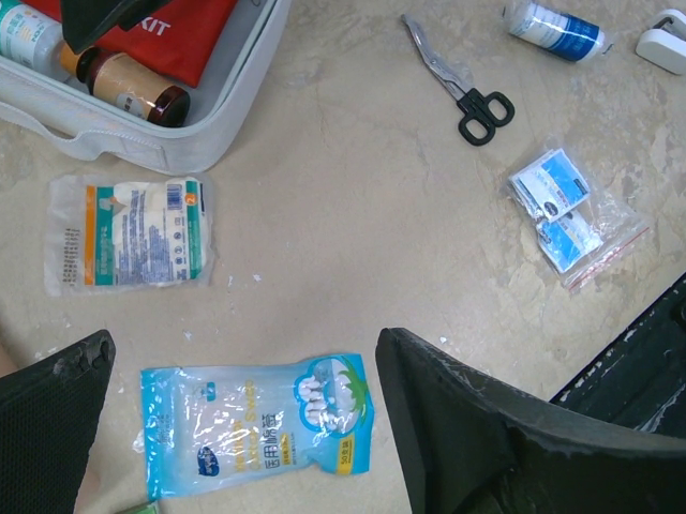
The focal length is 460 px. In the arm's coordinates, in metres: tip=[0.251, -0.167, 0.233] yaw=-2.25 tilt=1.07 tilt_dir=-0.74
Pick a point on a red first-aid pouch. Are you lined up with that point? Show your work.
Red first-aid pouch: pixel (172, 42)
Going straight down, the gripper lands at: (236, 358)
Error right in the image ≈ -0.059 m
Error up in the image ≈ 0.253 m
Image right, in the arm's axes = (cos(yaw), sin(yaw)) = (cos(-2.25), sin(-2.25)) = (-0.628, -0.778)
Image up, in the arm's axes = (-sin(yaw), cos(yaw)) = (0.778, -0.628)
Move = error right × image right + error up × image up = -0.059 × (-0.628, -0.778) + 0.253 × (0.778, -0.628) = (0.234, -0.113) m
Goal = tip + move = (0.251, -0.167) + (0.234, -0.113) = (0.485, -0.280) m
Length of the move = √(0.234² + (-0.113)²) = 0.260 m
Lined up (within 0.02 m)? 0.260 ≥ 0.02, so no
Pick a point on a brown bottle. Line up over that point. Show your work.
Brown bottle: pixel (124, 85)
Going straight down, the gripper lands at: (236, 358)
Error right in the image ≈ -0.088 m
Error up in the image ≈ 0.196 m
Image right, in the arm's axes = (cos(yaw), sin(yaw)) = (cos(-2.25), sin(-2.25)) = (-0.628, -0.778)
Image up, in the arm's axes = (-sin(yaw), cos(yaw)) = (0.778, -0.628)
Move = error right × image right + error up × image up = -0.088 × (-0.628, -0.778) + 0.196 × (0.778, -0.628) = (0.208, -0.055) m
Goal = tip + move = (0.251, -0.167) + (0.208, -0.055) = (0.459, -0.222) m
Length of the move = √(0.208² + (-0.055)²) = 0.215 m
Lined up to begin with (within 0.02 m)? 0.215 ≥ 0.02, so no
